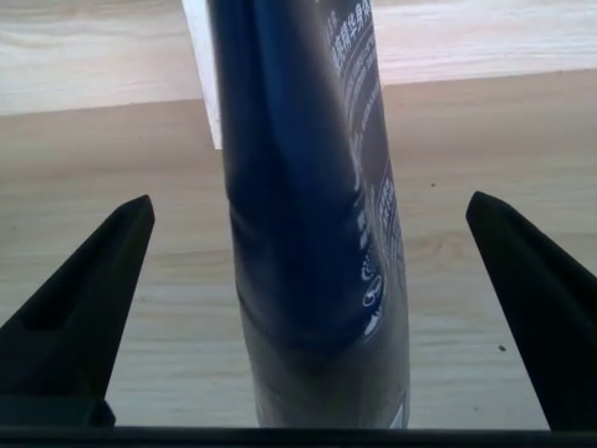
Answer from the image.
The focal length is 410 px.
**Question:** Q: distance between the surface at (215, 199) and the surface at (546, 288)?
(A) 25.9 centimetres
(B) 16.1 centimetres
(C) 41.7 centimetres
**Answer:** (A)

**Question:** Out of the surface at (435, 179) and the surface at (546, 288), which is closer in?
(A) the surface at (435, 179)
(B) the surface at (546, 288)
**Answer:** (B)

**Question:** Would you say the surface at (215, 199) is behind the surface at (10, 108), depth-wise, from the camera's view?
(A) No
(B) Yes
**Answer:** (A)

